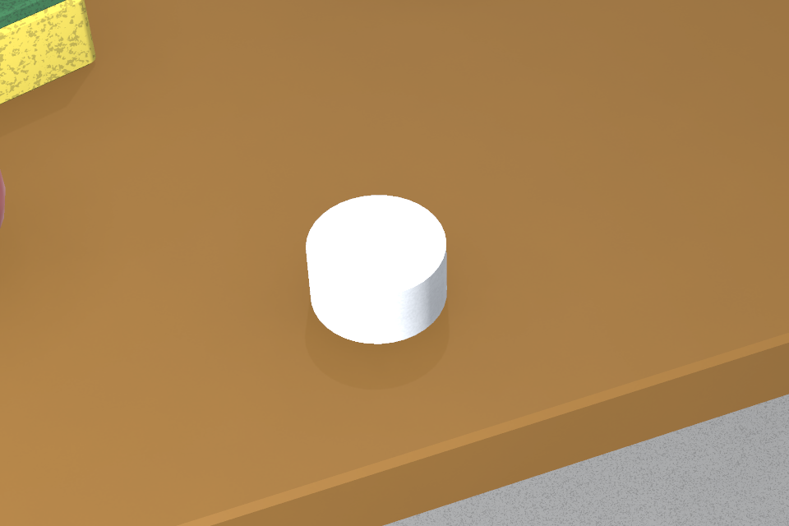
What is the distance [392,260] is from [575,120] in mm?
105

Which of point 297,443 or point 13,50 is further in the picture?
point 13,50

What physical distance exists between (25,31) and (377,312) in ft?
0.553

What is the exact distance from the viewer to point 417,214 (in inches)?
19.97

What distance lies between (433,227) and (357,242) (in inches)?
0.92

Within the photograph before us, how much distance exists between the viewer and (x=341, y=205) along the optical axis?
511mm

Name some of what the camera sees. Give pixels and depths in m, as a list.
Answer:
- cap (377, 269): 0.492 m

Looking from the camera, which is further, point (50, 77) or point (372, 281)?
point (50, 77)

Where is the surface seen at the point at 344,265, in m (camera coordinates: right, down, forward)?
(-0.015, 0.001, 0.494)

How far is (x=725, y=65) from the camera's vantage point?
0.583 metres

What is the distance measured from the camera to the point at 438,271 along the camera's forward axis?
49.3cm

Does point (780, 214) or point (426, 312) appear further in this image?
point (780, 214)

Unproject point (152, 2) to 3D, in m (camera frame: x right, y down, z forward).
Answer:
(-0.089, -0.095, 0.617)

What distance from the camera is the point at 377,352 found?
498 mm

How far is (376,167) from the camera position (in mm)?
553

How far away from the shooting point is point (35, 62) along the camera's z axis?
0.576 m

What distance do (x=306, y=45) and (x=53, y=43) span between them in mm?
88

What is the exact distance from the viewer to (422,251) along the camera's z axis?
0.496 meters
